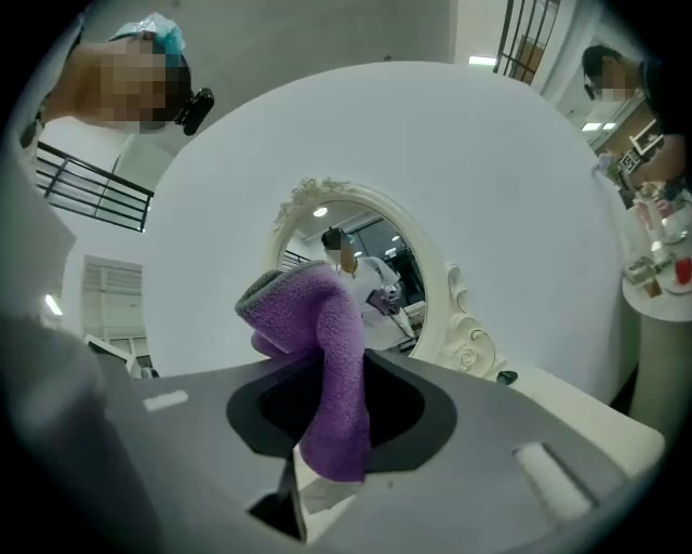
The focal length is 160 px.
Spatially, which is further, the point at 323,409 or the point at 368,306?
the point at 368,306

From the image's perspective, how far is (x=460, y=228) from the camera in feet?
1.252

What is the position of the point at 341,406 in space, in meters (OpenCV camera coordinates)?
(-0.003, 0.086, 0.087)

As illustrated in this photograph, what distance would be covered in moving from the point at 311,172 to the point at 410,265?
46.1 centimetres

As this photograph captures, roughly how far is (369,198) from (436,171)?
0.755 feet

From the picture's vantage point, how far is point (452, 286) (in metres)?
0.368

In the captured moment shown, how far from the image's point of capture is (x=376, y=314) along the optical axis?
458 millimetres

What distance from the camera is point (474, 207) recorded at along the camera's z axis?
37.7 cm

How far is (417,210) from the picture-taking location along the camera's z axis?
0.417 metres

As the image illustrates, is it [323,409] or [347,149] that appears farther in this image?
[347,149]

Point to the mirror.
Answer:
[363,254]

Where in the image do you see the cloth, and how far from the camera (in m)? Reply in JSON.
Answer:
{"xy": [323, 335], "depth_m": 0.100}

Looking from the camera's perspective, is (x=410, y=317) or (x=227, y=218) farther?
(x=227, y=218)

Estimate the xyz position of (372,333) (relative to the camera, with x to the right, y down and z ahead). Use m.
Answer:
(0.076, 0.179, 0.452)

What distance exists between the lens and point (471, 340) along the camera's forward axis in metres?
0.338

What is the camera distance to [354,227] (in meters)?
0.505

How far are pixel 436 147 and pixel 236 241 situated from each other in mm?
819

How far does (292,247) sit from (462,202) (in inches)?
21.87

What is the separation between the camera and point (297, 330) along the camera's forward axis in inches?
4.04
